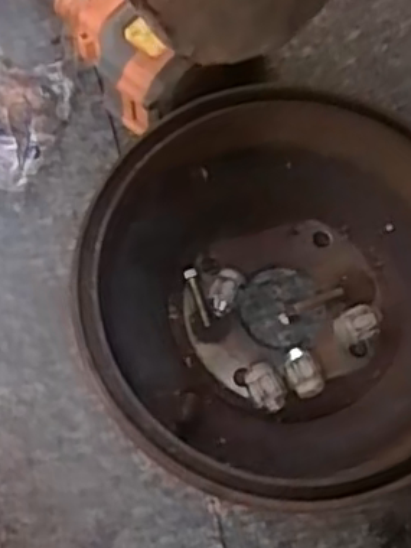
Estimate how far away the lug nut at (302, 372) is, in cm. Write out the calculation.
Edge pixels: (303, 349), (303, 398)
True size ≈ 3.2 cm
Apparent size = 398 − 349 = 49 px
Focal length ≈ 820 px
Distance from the camera = focal length × true size ÷ apparent size = 820 × 3.2 ÷ 49 = 53.6 cm
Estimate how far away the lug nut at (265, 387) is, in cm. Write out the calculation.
Edge pixels: (266, 361), (266, 411)
True size ≈ 3.2 cm
Apparent size = 411 − 361 = 50 px
Distance from the camera = focal length × true size ÷ apparent size = 820 × 3.2 ÷ 50 = 52.5 cm
